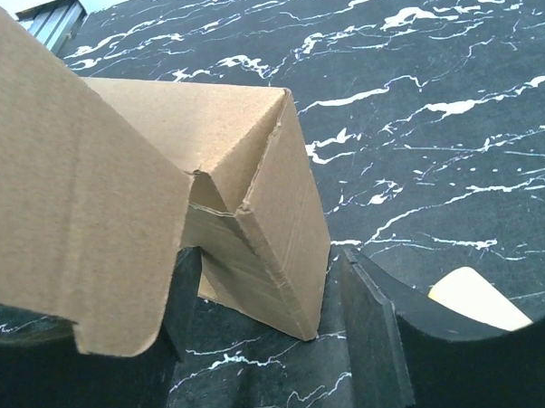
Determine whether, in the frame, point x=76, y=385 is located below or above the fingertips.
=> below
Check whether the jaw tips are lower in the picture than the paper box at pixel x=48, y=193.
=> yes
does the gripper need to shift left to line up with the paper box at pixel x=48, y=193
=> yes
